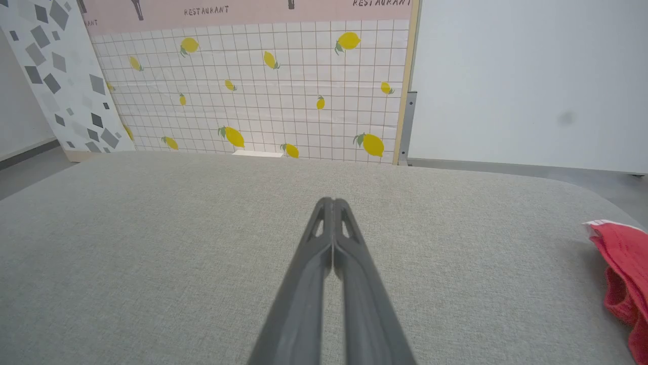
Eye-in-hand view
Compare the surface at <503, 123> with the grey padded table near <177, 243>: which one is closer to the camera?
grey padded table near <177, 243>
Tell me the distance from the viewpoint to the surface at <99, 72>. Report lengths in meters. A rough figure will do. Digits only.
1.04
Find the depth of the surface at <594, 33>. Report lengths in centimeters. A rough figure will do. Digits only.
76
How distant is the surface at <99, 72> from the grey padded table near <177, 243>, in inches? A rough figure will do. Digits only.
48
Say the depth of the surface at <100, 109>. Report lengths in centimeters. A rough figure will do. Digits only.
114
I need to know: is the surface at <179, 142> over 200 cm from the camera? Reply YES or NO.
NO
